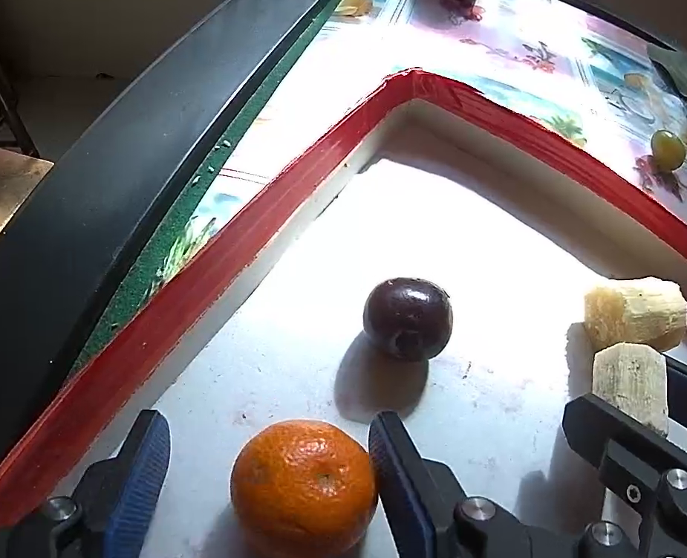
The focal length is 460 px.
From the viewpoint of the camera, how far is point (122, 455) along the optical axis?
0.285 feet

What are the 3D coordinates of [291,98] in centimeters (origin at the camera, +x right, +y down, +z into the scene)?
(-2.4, -9.0, 21.6)

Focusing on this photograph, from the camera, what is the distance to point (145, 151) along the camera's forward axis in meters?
0.178

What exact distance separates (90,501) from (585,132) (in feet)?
0.928

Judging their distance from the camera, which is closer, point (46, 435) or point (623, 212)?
point (46, 435)

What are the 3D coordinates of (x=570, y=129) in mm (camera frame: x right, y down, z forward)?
(134, -86, 232)

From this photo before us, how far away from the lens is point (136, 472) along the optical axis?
8.3cm

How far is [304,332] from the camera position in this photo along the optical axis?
14.5cm

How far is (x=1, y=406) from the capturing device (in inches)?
4.53

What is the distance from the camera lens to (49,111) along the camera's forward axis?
4.156 ft

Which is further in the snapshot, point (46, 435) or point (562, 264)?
point (562, 264)

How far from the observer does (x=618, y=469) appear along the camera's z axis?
94 millimetres

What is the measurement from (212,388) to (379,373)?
0.169 ft

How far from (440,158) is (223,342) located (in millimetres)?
123

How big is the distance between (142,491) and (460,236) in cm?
13.9

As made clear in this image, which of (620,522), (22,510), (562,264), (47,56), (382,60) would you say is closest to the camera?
(22,510)

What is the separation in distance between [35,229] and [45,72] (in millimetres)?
1681

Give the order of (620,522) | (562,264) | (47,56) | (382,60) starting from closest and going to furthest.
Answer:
(620,522) < (562,264) < (382,60) < (47,56)

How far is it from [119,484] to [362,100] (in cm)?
15.4

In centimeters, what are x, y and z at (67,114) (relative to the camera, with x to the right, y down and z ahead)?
(-90.2, -57.5, 126.2)

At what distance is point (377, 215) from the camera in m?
0.174

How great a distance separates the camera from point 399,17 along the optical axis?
0.924ft

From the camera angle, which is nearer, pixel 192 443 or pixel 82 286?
pixel 192 443
